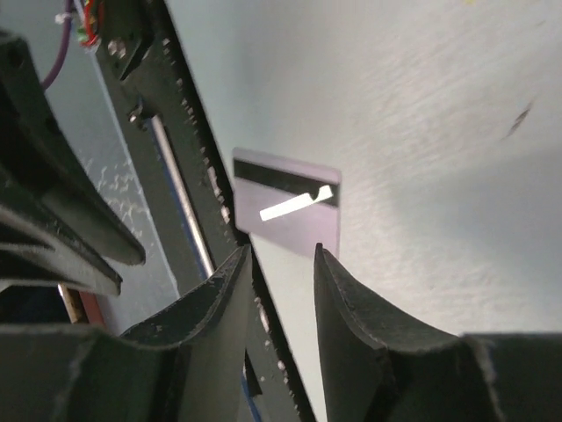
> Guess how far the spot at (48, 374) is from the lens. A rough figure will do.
I'd estimate 31 millimetres.
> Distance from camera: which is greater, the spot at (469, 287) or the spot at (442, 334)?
Farther: the spot at (469, 287)
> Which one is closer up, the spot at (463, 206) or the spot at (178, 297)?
The spot at (463, 206) is in front.
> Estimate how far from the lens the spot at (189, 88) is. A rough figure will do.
Close to 261 millimetres.
